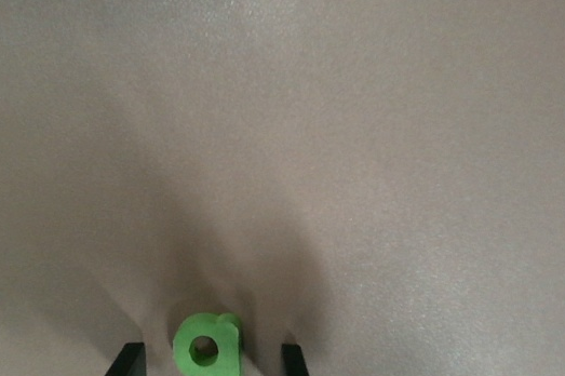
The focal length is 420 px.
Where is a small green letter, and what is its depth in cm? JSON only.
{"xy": [206, 345], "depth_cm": 15.5}
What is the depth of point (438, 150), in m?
0.137
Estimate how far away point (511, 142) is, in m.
0.135
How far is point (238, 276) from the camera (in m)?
0.150
